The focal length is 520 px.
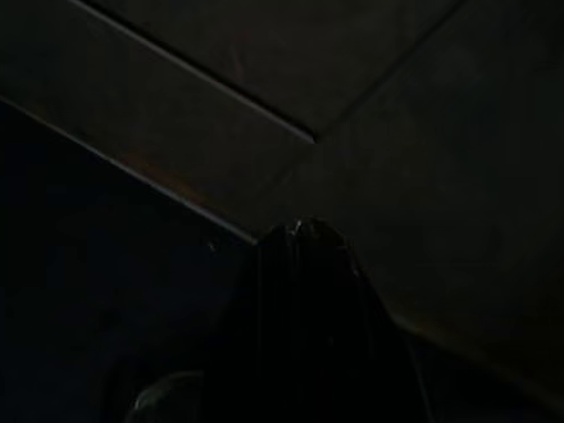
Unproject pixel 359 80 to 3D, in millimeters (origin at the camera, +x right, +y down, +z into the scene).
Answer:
(68, -116, 450)

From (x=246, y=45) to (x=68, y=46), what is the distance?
235 millimetres

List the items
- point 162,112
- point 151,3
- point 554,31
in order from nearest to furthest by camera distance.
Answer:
point 554,31 → point 151,3 → point 162,112

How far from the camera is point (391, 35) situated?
0.394 meters

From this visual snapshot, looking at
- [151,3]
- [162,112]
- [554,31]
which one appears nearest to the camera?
[554,31]

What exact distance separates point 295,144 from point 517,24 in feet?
0.859

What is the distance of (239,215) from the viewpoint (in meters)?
0.746

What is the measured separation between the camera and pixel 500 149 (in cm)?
46.7

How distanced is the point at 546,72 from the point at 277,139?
273mm

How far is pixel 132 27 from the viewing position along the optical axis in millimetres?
491

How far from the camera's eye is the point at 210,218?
737mm

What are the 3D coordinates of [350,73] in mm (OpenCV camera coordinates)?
(59, -120, 446)

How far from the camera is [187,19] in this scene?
1.496 feet

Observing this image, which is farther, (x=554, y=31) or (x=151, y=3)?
(x=151, y=3)

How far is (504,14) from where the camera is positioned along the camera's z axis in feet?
1.139

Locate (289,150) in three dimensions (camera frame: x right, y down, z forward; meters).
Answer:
(0.008, -0.070, 0.577)

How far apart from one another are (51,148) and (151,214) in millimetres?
163

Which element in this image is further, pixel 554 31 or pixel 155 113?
pixel 155 113

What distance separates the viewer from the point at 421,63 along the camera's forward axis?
0.409 metres

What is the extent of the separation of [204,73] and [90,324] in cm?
35.2

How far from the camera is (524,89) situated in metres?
0.399

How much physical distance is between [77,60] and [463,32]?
1.393ft

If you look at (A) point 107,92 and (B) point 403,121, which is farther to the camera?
(A) point 107,92
